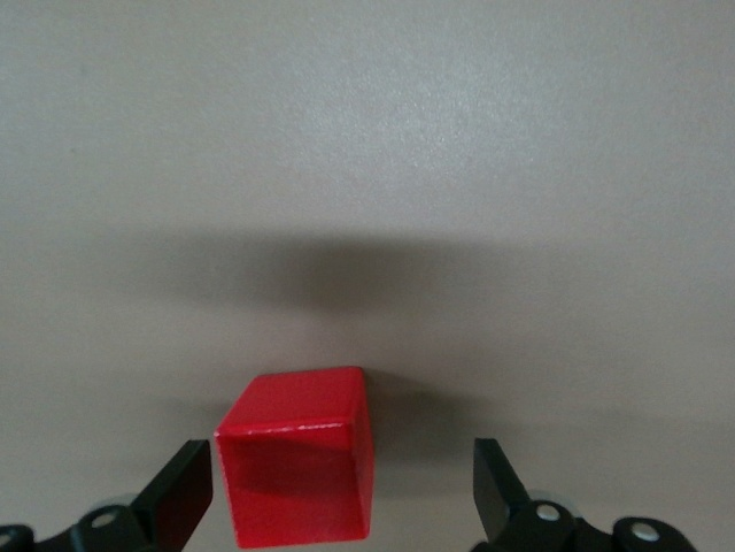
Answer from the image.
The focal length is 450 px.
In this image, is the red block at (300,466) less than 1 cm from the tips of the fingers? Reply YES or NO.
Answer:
NO.
